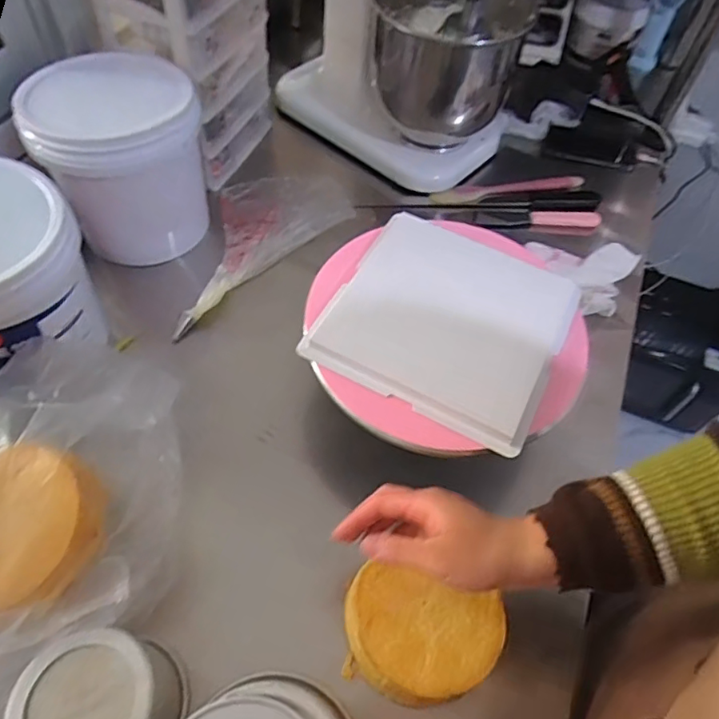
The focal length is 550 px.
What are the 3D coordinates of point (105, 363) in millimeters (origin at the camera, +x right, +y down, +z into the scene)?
(-248, 4, 543)

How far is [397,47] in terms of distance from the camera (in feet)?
2.472

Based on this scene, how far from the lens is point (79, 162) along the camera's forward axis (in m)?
0.610

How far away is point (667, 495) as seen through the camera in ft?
1.244

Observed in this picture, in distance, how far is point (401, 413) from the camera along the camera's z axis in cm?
51.8

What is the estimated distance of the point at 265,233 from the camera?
78.3 centimetres

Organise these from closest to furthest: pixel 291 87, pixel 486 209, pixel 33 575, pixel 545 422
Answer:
pixel 33 575 < pixel 545 422 < pixel 486 209 < pixel 291 87

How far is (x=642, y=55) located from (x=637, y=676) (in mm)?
1135

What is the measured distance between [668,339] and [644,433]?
0.294 m

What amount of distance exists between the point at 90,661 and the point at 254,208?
0.597 metres

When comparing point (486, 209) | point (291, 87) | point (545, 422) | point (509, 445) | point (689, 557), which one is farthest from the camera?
point (291, 87)

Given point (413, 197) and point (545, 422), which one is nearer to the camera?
point (545, 422)

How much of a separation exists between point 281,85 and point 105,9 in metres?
0.312

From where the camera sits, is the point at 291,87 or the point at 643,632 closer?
the point at 643,632

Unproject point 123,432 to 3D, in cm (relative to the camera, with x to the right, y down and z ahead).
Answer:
(-21.2, 6.5, 49.8)

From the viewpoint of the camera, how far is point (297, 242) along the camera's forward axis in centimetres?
79.2

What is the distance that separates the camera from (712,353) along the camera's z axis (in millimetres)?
1276

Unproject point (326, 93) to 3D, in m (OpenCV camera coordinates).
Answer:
(-0.054, -0.437, 0.910)

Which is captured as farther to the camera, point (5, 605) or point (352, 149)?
point (352, 149)

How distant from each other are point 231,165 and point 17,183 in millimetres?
371

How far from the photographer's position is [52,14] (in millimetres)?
697

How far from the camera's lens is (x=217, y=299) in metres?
0.711

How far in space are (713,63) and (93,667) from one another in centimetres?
120.3
